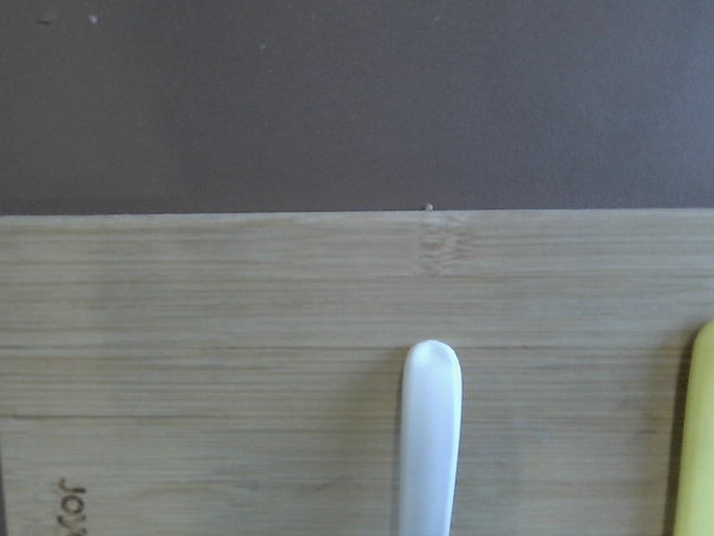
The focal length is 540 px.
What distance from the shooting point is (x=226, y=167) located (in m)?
0.177

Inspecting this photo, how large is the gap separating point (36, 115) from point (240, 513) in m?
0.146

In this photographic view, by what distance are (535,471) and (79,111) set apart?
187 millimetres

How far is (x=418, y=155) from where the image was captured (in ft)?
0.578

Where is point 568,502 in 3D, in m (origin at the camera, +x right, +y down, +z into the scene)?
(0.067, 0.075, 0.172)

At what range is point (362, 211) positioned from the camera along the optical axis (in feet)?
0.584

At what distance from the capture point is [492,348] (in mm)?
167

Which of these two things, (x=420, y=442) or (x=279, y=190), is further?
(x=279, y=190)

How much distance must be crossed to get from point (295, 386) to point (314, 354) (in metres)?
0.012

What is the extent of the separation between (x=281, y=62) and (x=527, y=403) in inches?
5.22

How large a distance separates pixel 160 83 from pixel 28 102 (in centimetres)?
4.4

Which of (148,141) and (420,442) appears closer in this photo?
(420,442)

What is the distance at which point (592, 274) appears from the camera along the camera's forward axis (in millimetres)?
164

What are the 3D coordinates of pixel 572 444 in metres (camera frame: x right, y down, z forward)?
(0.068, 0.055, 0.170)

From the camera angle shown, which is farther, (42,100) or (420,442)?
(42,100)

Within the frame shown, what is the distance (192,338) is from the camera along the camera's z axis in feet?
0.550

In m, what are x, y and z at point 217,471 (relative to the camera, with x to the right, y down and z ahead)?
(-0.045, 0.065, 0.172)

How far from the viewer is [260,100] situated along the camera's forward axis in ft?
0.573

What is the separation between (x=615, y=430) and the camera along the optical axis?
0.169m

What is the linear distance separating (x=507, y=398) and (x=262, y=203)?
100 mm

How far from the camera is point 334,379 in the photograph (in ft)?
0.552
